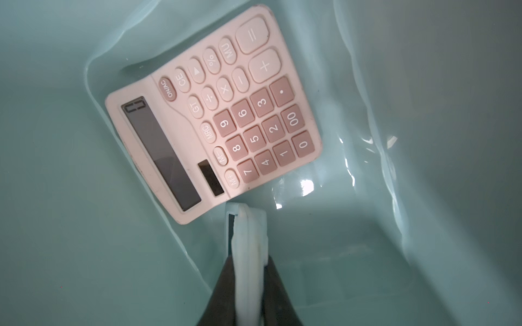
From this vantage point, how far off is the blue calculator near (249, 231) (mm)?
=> 78mm
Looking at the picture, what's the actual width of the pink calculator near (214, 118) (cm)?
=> 14.3cm
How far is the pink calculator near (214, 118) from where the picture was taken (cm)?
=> 14.4cm
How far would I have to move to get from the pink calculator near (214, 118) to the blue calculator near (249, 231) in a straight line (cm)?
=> 9.3cm
